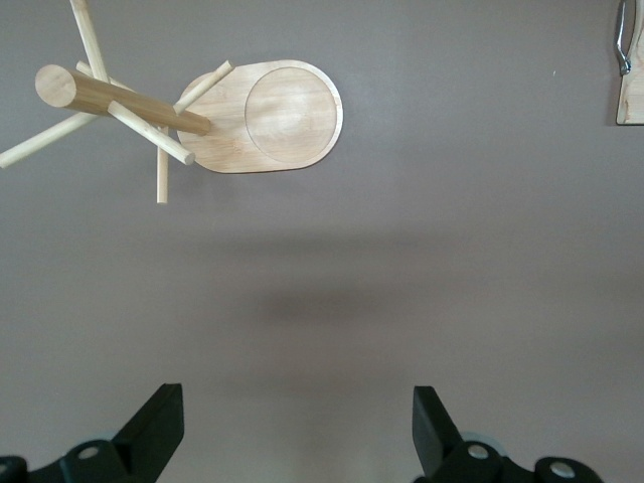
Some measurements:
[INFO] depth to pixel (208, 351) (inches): 22.8
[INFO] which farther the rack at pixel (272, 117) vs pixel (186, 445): pixel (186, 445)
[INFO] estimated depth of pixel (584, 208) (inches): 20.9
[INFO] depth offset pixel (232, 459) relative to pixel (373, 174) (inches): 3.8
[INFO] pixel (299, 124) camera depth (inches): 19.6
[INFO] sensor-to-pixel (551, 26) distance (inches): 18.9
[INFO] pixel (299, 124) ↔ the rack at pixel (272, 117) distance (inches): 1.4
